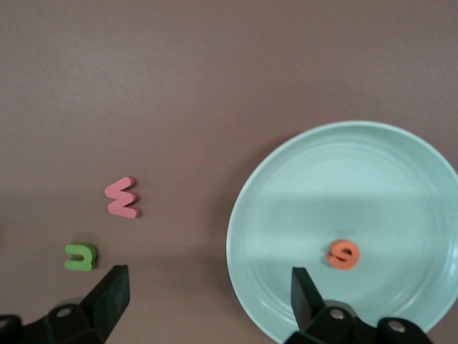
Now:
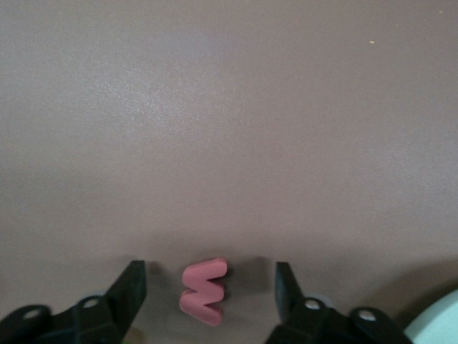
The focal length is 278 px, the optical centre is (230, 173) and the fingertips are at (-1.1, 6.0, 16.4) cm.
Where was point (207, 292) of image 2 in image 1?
[122, 198]
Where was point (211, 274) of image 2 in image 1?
[122, 187]
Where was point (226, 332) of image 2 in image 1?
[144, 221]
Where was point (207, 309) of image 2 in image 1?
[126, 208]
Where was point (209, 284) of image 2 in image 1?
[122, 193]
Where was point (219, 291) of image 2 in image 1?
[130, 196]
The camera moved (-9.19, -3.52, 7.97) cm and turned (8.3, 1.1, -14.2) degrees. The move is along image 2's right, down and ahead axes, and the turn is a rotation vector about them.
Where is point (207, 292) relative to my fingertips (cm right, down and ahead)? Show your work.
Same point in image 1: (122, 198)
Lens distortion: small
Without the rotation = (122, 198) rotated by (-8.3, -1.1, 14.2) degrees = (106, 210)
Shift in x = 106 - 207 = -101 px
Pixels from centre = 106 - 230 = -124 px
Depth = (focal length * move right - pixels from centre * move ahead) / shift = (278 * (-9.19) - (-124) * 7.97) / (-101) = (-2554.82 - (-988.28)) / (-101) = -1566.54 / (-101) = 15.5 cm
Right of the camera = (x - centre x) * depth / focal length = (207 - 230) * 15.5 / 278 = -1.3 cm
Down from the camera = (y - centre y) * depth / focal length = (292 - 173) * 15.5 / 278 = 6.6 cm
Offset = (right, down, depth) - fingertips = (-1.3, 6.6, 15.5) - (-1.1, 6.0, 16.4) = (-0.2, 0.6, -0.9) cm
Is that point where the fingertips would close? yes
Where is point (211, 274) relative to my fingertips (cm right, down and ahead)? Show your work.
Same point in image 1: (122, 187)
Lens distortion: small
Without the rotation = (122, 187) rotated by (-8.3, -1.1, 14.2) degrees = (109, 199)
Shift in x = 109 - 211 = -102 px
Pixels from centre = 109 - 230 = -121 px
Depth = (focal length * move right - pixels from centre * move ahead) / shift = (278 * (-9.19) - (-121) * 7.97) / (-102) = (-2554.82 - (-964.37)) / (-102) = -1590.45 / (-102) = 15.6 cm
Right of the camera = (x - centre x) * depth / focal length = (211 - 230) * 15.6 / 278 = -1.1 cm
Down from the camera = (y - centre y) * depth / focal length = (274 - 173) * 15.6 / 278 = 5.7 cm
Offset = (right, down, depth) - fingertips = (-1.1, 5.7, 15.6) - (-1.1, 6.0, 16.4) = (0.0, -0.3, -0.8) cm
Is that point where the fingertips would close? yes
